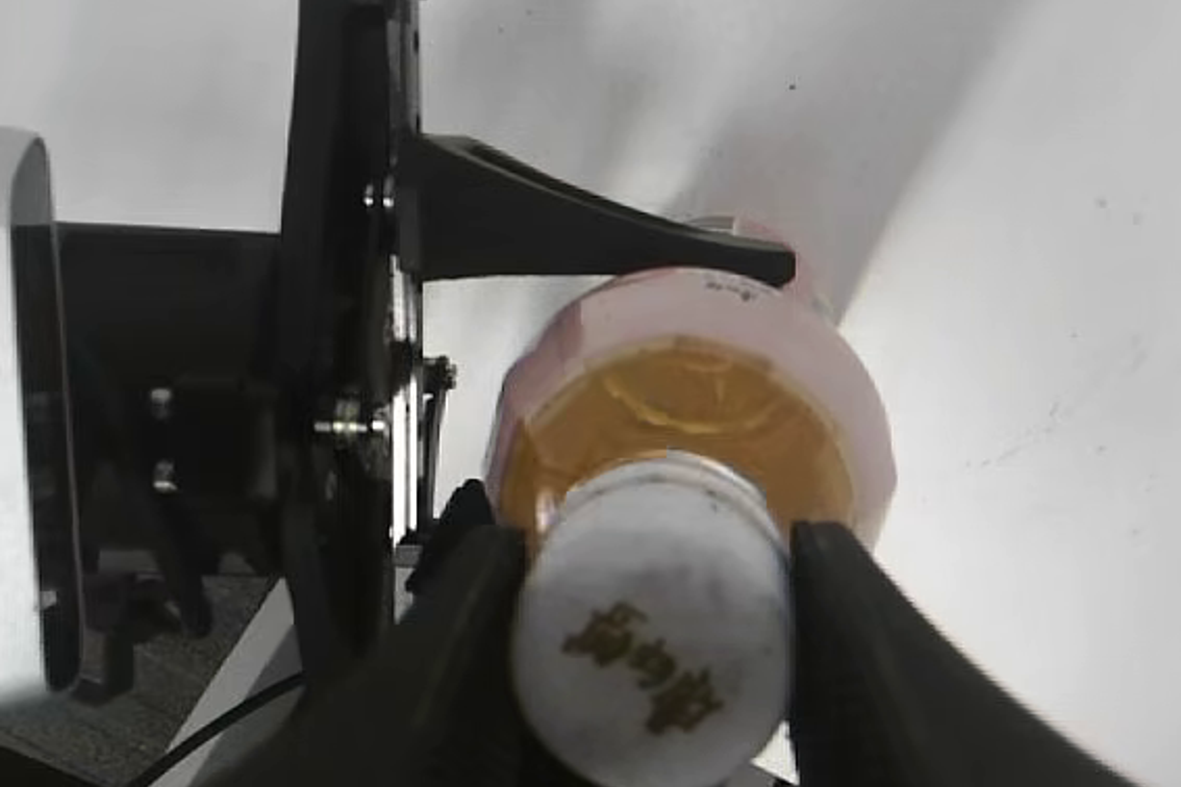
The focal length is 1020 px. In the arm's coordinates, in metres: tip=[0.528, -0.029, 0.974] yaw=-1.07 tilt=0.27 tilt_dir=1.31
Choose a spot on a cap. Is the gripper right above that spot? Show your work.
Cap: at (650, 650)
Spot straight below the gripper: (661, 600)
Gap right in the picture ≈ 0.003 m
Gap up in the picture ≈ 0.003 m
Picture right, in the arm's axes = (cos(yaw), sin(yaw)) = (cos(-1.07), sin(-1.07)) = (0.480, -0.877)
Picture up, in the arm's axes = (-sin(yaw), cos(yaw)) = (0.877, 0.480)
Move = gap right × picture right + gap up × picture up = 0.003 × (0.480, -0.877) + 0.003 × (0.877, 0.480) = (0.004, -0.001) m
New position = tip + move = (0.528, -0.029) + (0.004, -0.001) = (0.532, -0.030) m
Distance to move = √(0.004² + (-0.001)²) = 0.004 m
Lined up (within 0.02 m)? 0.004 < 0.02, so yes
